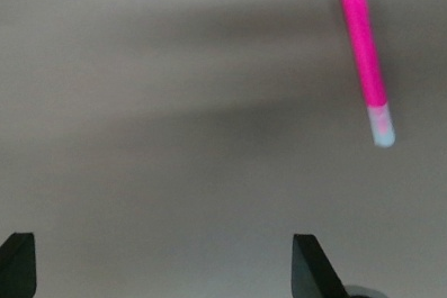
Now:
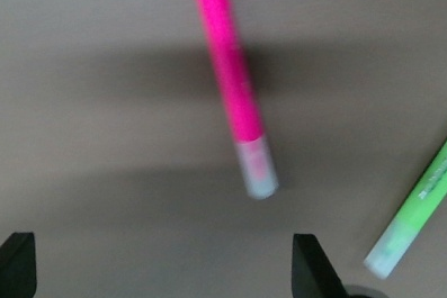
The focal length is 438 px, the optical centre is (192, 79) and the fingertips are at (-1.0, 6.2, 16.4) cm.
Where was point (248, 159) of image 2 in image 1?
[377, 119]
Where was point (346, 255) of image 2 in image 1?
[444, 188]
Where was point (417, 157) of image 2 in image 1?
out of view
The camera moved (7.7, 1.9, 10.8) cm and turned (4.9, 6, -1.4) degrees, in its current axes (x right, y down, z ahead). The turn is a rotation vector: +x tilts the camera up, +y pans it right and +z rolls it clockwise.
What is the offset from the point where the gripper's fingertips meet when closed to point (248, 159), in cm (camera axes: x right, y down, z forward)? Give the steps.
Match in image 1: (377, 119)
Lens distortion: small
Without the rotation = (377, 119) rotated by (-4.9, -6, 1.4) degrees = (325, 159)
Parallax in x = 325 − 248 = 77 px
Pixels from centre = 325 − 192 = 133 px
Depth = (focal length × move right − pixels from centre × move ahead) / parallax = (438 × 7.7 − 133 × 10.8) / 77 = (3372.6 − 1436.4) / 77 = 1936.2 / 77 = 25.1 cm
Right of the camera = (x − centre x) × depth / focal length = (248 − 192) × 25.1 / 438 = 3.2 cm
Down from the camera = (y − centre y) × depth / focal length = (159 − 79) × 25.1 / 438 = 4.6 cm
Offset = (right, down, depth) − fingertips = (3.2, 4.6, 25.1) − (-1.0, 6.2, 16.4) = (4.2, -1.6, 8.7) cm
Is that point where the fingertips would close? no
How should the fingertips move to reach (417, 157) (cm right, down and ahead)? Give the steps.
Match in image 1: out of view, so can't triangulate
Estimated depth ≈ 25.4 cm
Right of the camera = (x − centre x) × depth / focal length = (417 − 192) × 25.4 / 438 = 13.0 cm
Down from the camera = (y − centre y) × depth / focal length = (157 − 79) × 25.4 / 438 = 4.5 cm
Offset = (right, down, depth) − fingertips = (13.0, 4.5, 25.4) − (-1.0, 6.2, 16.4) = (14.0, -1.7, 9.0) cm
Is that point where the fingertips would close? no
